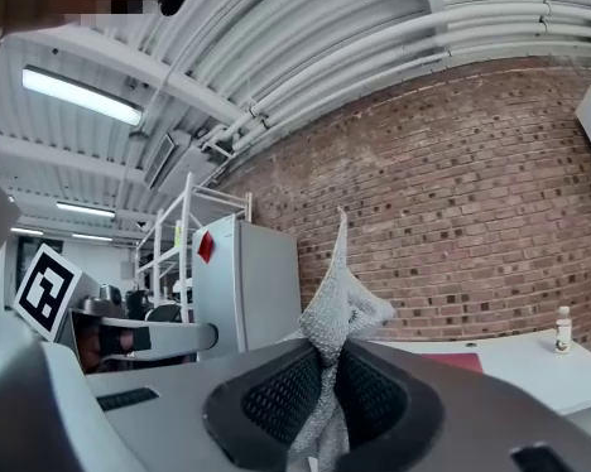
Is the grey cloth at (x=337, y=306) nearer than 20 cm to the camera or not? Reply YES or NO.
YES
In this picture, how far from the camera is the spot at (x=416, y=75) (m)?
1.020 m, roughly.
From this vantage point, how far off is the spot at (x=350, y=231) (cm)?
Close to 120.8 cm.
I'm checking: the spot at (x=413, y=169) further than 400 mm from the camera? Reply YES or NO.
YES
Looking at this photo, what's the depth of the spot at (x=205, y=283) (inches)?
That's 42.8 in.
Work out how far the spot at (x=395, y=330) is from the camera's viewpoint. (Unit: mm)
927 mm.
